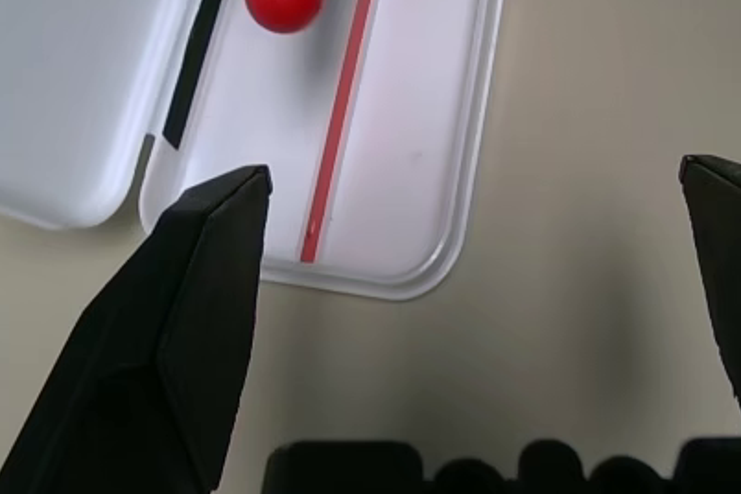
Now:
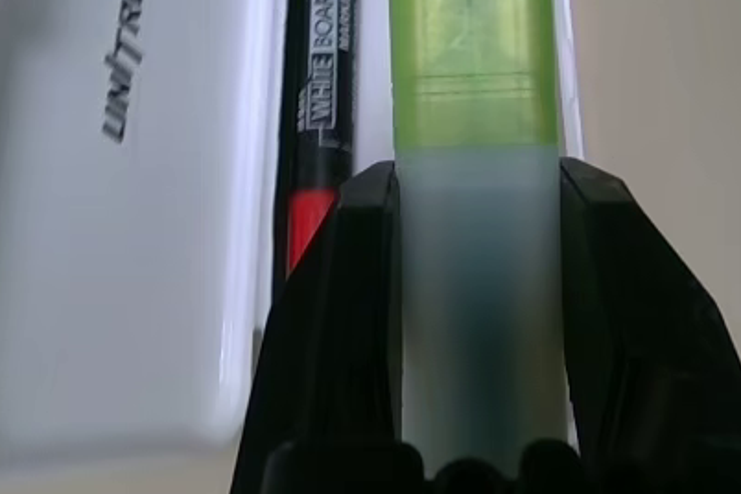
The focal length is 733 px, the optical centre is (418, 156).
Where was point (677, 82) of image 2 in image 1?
out of view
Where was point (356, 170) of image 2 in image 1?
hidden
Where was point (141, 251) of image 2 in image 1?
[47, 25]
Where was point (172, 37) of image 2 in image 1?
out of view
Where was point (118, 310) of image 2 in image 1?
[10, 69]
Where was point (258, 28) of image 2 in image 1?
out of view
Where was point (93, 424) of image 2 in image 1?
out of view
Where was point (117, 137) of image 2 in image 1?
out of view
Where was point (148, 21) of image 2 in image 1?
out of view
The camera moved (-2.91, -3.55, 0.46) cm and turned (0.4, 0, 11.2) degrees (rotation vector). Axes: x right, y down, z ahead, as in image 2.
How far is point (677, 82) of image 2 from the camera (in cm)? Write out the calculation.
Match in image 1: out of view, so can't triangulate
Depth ~ 20.4 cm
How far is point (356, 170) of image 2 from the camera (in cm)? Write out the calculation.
Match in image 1: hidden, so can't triangulate
Depth ~ 21.2 cm
